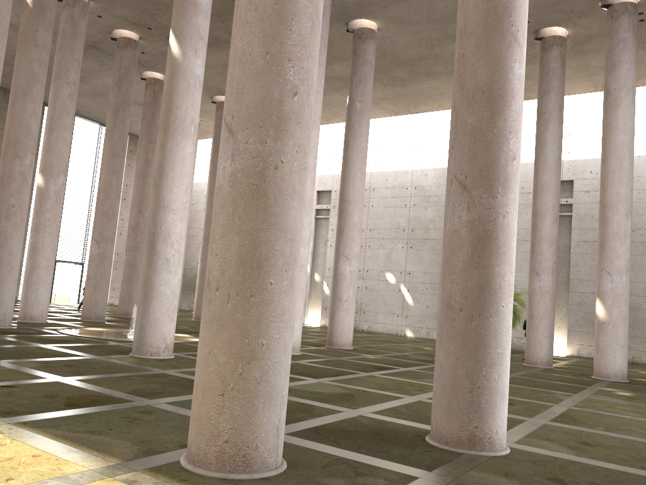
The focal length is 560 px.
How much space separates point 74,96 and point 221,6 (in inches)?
217

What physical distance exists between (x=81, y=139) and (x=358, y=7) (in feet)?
67.9

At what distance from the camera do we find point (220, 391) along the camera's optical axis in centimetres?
440

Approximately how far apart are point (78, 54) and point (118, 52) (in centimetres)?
268

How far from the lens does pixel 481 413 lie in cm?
573

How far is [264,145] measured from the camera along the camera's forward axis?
4595mm

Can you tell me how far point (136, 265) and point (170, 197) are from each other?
43.0ft

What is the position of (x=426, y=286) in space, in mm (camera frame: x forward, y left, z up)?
(26643, -4912, -2088)

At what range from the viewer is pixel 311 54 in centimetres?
488

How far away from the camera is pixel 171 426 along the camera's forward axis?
226 inches

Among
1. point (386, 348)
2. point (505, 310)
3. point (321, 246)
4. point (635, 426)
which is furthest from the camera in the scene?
point (321, 246)

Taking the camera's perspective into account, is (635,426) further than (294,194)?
Yes

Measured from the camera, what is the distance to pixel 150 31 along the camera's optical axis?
20227 millimetres

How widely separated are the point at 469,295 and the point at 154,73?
22.0m

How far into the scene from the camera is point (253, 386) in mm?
4417

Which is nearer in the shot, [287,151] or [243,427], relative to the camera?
[243,427]

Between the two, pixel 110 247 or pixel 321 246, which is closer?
pixel 110 247

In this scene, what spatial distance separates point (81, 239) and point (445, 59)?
2224cm

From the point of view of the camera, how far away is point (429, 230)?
26949 mm

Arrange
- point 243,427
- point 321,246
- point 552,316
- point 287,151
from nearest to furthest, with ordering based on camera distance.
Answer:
point 243,427 → point 287,151 → point 552,316 → point 321,246

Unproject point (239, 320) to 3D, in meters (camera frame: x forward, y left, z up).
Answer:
(4.45, 0.66, -0.62)

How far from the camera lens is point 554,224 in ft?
55.8

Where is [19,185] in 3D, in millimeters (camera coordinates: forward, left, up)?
(14614, 7918, 1491)
